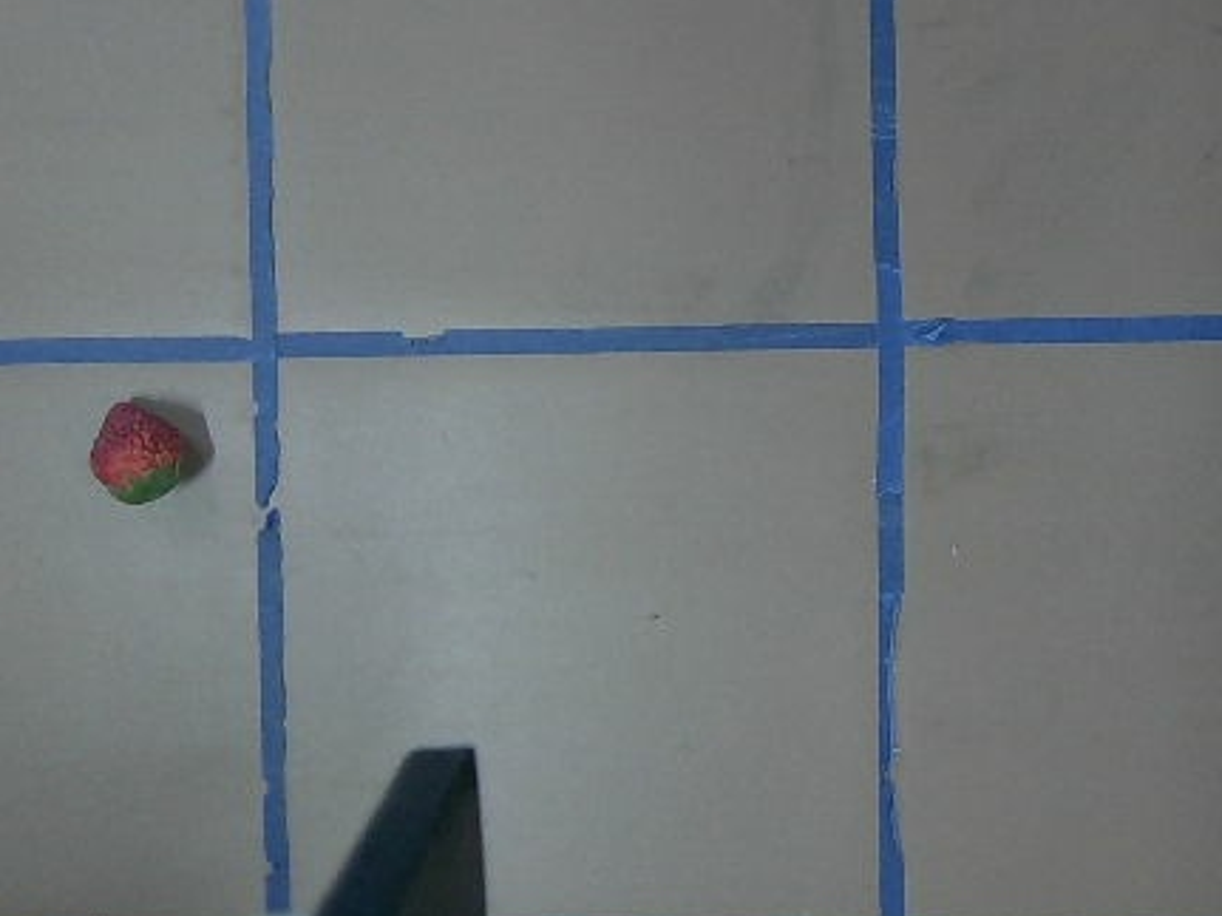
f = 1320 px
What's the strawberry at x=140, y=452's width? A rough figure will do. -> 32 millimeters
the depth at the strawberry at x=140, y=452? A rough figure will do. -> 487 millimeters
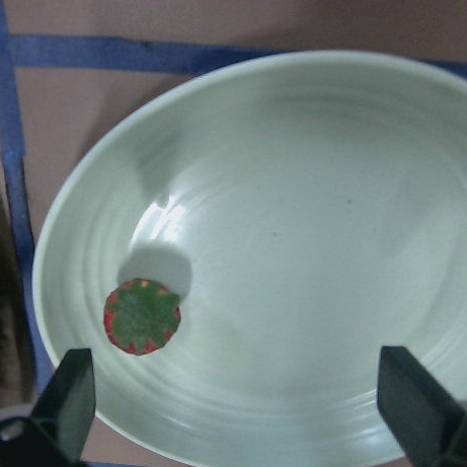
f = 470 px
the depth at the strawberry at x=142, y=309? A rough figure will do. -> 187 millimeters
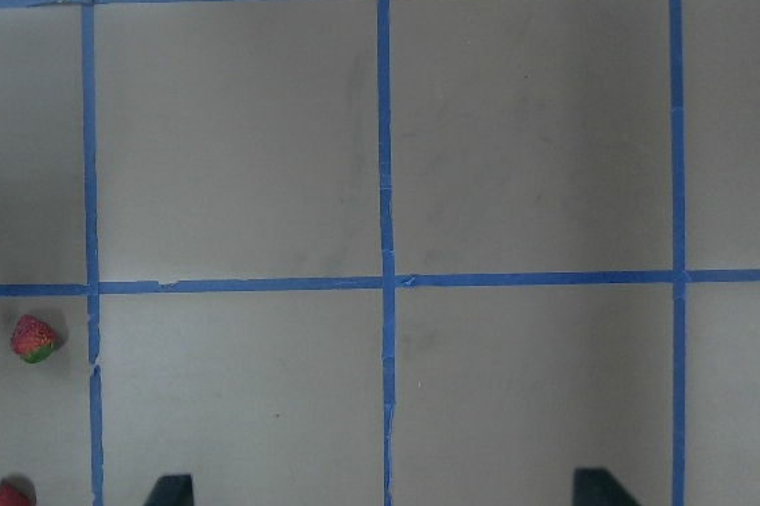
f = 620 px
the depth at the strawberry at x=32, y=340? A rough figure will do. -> 487 millimeters
